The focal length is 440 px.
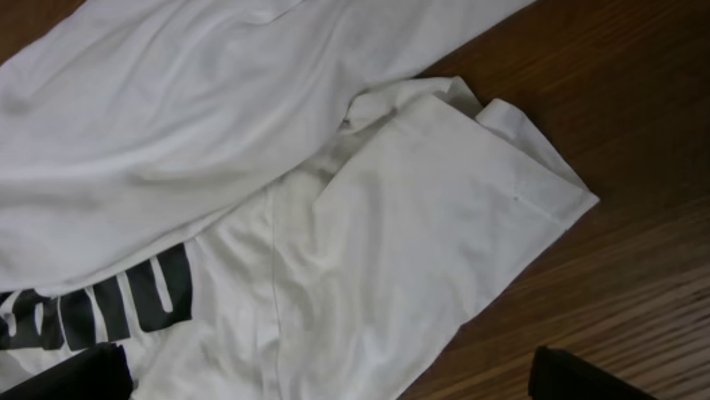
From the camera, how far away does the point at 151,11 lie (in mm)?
283

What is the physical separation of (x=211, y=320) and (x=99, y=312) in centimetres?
7.9

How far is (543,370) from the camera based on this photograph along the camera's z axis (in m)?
0.093

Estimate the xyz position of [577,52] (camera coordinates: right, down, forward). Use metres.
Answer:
(0.118, -0.079, 0.241)

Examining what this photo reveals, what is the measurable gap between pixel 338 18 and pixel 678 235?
0.220 meters

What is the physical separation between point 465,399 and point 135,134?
261 mm

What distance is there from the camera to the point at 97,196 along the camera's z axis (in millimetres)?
284

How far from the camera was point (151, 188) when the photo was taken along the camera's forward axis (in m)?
0.278

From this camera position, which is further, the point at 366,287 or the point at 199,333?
the point at 199,333

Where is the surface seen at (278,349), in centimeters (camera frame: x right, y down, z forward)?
(-4.7, 9.2, 26.6)

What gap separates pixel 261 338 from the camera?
0.268 m

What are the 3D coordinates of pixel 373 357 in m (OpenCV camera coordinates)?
(0.010, 0.091, 0.253)

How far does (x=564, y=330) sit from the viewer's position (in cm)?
24.4

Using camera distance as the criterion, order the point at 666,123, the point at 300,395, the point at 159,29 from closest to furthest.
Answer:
the point at 666,123, the point at 300,395, the point at 159,29

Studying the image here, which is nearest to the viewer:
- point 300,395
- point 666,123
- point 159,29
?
point 666,123

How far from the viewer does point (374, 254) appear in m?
0.254

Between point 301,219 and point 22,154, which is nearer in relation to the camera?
point 301,219

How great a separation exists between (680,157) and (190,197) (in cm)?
27.5

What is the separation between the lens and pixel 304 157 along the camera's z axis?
267 mm

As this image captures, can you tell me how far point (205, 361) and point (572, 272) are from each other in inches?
8.88

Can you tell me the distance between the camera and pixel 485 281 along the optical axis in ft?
0.813

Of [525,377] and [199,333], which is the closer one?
[525,377]

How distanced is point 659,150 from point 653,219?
0.036 metres
